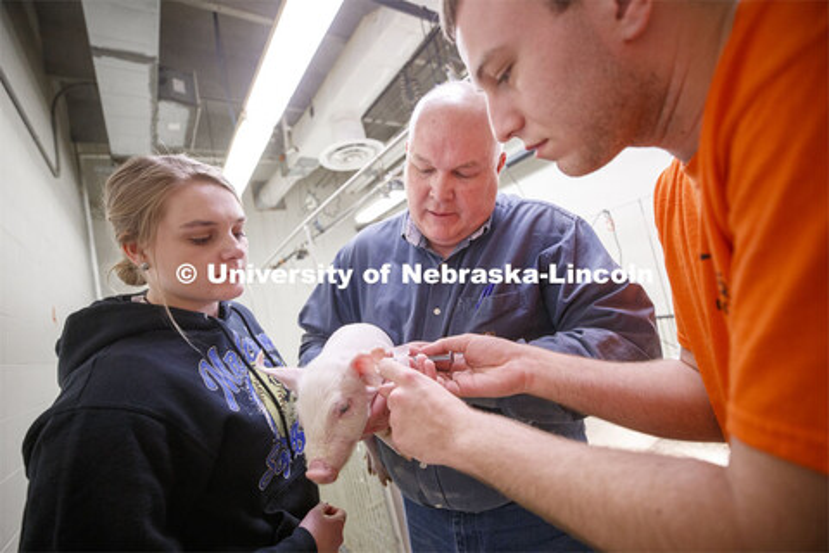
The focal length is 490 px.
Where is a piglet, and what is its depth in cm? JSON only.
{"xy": [339, 398], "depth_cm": 71.2}
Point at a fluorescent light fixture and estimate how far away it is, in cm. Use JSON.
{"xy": [379, 206], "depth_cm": 294.9}
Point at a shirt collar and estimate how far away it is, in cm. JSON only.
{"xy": [423, 241], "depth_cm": 91.9}
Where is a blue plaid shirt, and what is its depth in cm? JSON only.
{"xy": [486, 313], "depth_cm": 82.7}
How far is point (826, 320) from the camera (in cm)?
37.8
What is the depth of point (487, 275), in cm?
84.7
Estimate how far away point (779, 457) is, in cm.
38.6
